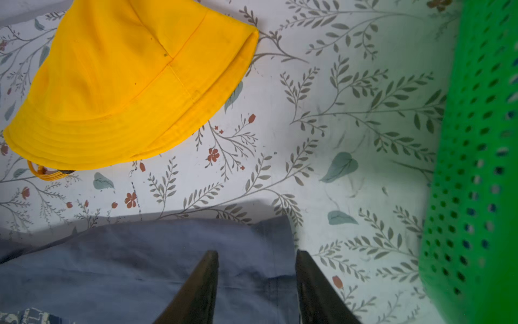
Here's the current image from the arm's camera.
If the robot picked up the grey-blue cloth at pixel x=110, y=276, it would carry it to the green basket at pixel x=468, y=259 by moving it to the right in the frame.
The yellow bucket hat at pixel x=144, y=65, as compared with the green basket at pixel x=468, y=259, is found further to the left in the image.
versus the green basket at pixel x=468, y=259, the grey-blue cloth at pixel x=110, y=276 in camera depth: farther
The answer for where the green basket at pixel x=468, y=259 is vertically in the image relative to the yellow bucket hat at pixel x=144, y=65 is down.
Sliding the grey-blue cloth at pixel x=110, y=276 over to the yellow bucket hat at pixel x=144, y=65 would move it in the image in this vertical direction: up.
